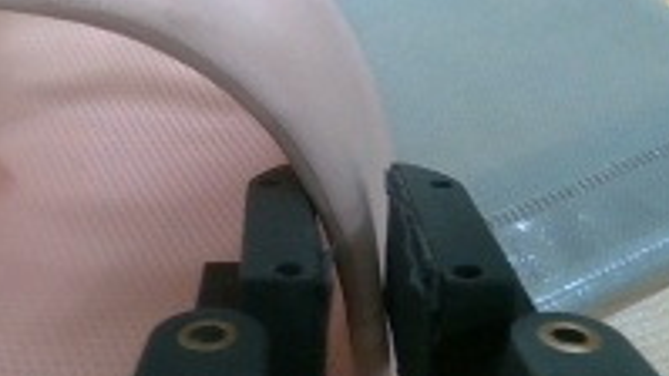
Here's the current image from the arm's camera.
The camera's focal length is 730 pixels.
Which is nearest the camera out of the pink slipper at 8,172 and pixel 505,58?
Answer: the pink slipper at 8,172
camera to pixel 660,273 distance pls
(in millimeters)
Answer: roughly 168 millimeters
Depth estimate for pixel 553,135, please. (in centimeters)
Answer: roughly 19.3 centimeters
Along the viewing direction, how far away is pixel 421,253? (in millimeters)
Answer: roughly 88 millimeters
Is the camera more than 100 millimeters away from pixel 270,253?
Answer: nope
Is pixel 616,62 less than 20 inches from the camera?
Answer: yep
